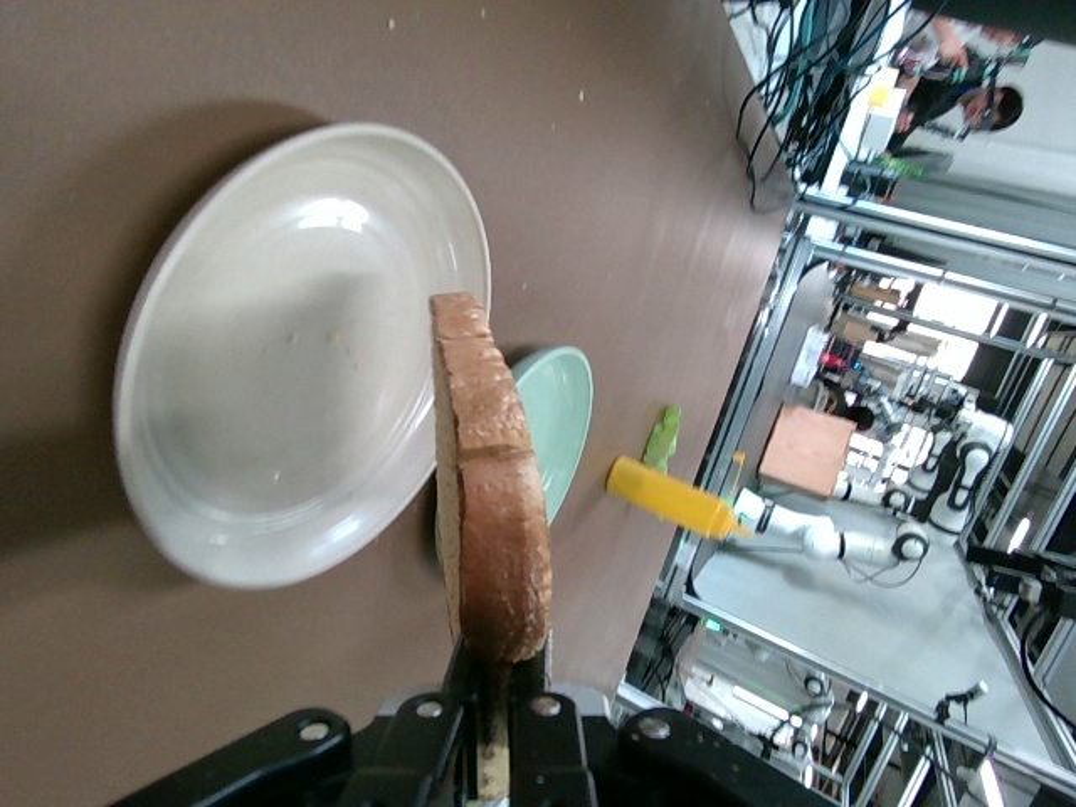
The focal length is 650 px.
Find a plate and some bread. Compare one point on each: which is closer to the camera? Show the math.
Plate: pixel (274, 412), depth ≈ 27.6 cm
Bread: pixel (491, 496), depth ≈ 12.6 cm
Comparison: 12.6 < 27.6
Closer: bread
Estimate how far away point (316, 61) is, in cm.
23.8
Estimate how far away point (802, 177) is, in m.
1.26
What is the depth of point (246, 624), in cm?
31.5
